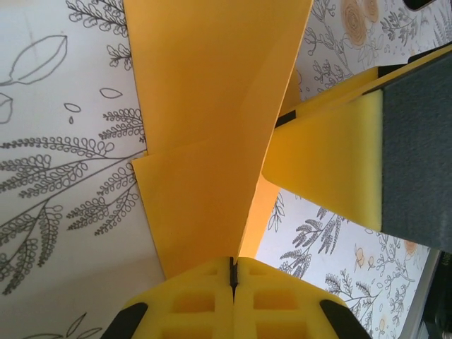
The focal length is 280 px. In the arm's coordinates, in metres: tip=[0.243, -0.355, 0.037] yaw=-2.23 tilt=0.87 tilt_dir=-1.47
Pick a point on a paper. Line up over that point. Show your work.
Paper: pixel (209, 126)
Going straight down, the gripper lands at: (197, 260)
Offset right in the image: about -0.010 m (as if seen from straight overhead; perspective puts the point's pixel right of the landing spot)
Offset up in the image: about 0.048 m
Image right, in the arm's axes = (cos(yaw), sin(yaw)) = (cos(-2.23), sin(-2.23)) = (-0.612, -0.790)
Image up, in the arm's axes = (-sin(yaw), cos(yaw)) = (0.790, -0.612)
Move = offset right * image right + offset up * image up = -0.010 * (-0.612, -0.790) + 0.048 * (0.790, -0.612) = (0.044, -0.021) m
Target = tip + move = (0.243, -0.355) + (0.044, -0.021) = (0.287, -0.376) m
Distance to move = sqrt(0.044^2 + (-0.021)^2) = 0.049 m
Lined up before moving (within 0.02 m)? 0.049 >= 0.02, so no
